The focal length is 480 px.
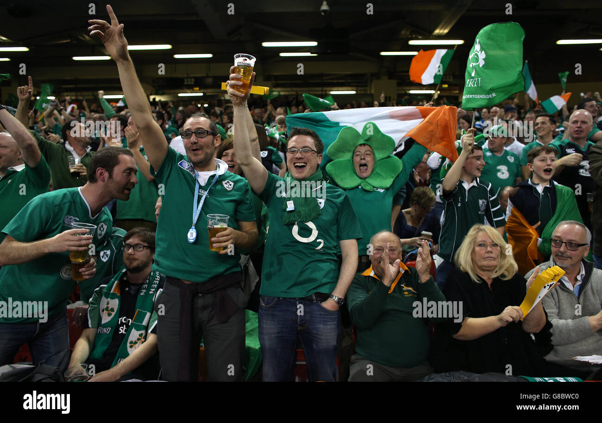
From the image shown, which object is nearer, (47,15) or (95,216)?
(95,216)

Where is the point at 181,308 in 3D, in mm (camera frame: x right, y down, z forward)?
(-690, 564, 2768)

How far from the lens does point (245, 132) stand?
2.76 m

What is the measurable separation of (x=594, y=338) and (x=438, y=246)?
1.56m

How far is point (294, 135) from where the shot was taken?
3.09 m

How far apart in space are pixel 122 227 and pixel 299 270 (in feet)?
7.27

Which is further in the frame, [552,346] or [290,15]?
[290,15]

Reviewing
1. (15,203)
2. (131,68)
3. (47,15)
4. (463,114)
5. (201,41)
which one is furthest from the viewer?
(201,41)

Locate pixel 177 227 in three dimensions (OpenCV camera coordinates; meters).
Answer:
(-0.74, 0.10, 2.86)

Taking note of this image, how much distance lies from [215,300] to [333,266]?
0.75 meters

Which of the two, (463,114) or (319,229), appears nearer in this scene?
(319,229)

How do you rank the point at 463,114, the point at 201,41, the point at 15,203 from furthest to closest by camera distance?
the point at 201,41 > the point at 463,114 > the point at 15,203

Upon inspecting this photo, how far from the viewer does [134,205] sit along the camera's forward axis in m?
4.34

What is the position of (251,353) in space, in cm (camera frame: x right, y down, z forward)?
(-35, 101, 340)

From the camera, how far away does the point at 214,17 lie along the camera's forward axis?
1209 centimetres

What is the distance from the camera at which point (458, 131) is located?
851 centimetres

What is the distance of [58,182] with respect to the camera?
4711 millimetres

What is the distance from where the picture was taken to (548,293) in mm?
3340

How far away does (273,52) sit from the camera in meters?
18.0

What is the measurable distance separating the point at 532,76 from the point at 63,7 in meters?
16.6

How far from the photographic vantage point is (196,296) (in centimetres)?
282

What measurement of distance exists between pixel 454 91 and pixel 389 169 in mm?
18648

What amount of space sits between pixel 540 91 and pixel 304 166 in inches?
738
